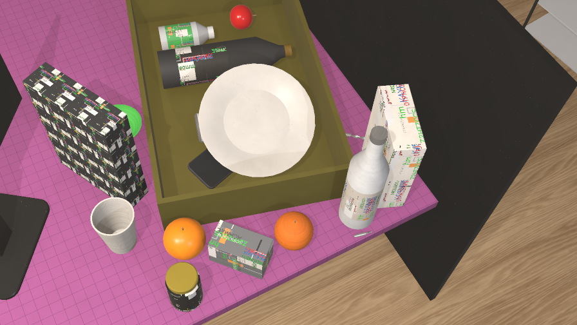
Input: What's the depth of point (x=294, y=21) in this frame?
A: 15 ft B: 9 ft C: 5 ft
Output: C
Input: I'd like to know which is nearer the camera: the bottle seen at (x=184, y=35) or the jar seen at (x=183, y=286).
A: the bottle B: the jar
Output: B
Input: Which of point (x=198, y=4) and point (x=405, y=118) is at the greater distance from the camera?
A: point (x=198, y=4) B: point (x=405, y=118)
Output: A
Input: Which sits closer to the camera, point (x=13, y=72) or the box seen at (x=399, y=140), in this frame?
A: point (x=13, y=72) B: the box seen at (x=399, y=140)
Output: B
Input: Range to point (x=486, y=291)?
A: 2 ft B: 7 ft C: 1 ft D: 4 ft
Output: B
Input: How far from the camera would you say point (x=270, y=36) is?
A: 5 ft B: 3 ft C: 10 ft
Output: A
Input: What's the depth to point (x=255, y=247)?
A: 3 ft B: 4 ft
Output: B
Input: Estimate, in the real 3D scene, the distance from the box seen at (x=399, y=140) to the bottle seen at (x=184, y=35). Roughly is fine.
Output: 2 ft.
